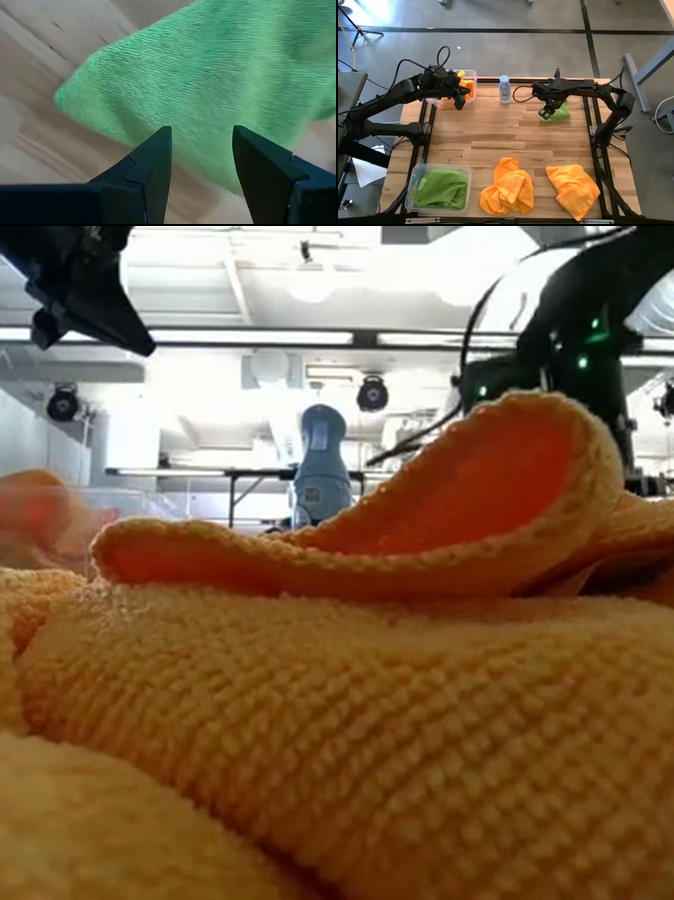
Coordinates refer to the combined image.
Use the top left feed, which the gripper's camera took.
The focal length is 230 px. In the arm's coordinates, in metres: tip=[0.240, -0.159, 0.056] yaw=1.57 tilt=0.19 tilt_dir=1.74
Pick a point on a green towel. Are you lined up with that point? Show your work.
Green towel: at (237, 67)
Spot straight below the gripper: (189, 105)
Error right in the image ~ 0.030 m
Error up in the image ~ 0.023 m
Image right, in the arm's axes = (cos(yaw), sin(yaw)) = (cos(1.57), sin(1.57)) = (0.001, 1.000)
Image up, in the arm's axes = (-sin(yaw), cos(yaw)) = (-1.000, 0.001)
Move = error right * image right + error up * image up = 0.030 * (0.001, 1.000) + 0.023 * (-1.000, 0.001) = (-0.023, 0.030) m
Target = tip + move = (0.240, -0.159) + (-0.023, 0.030) = (0.217, -0.129) m
Length of the move = sqrt((-0.023)**2 + 0.030**2) = 0.038 m
Lined up (within 0.02 m)? 0.038 >= 0.02, so no
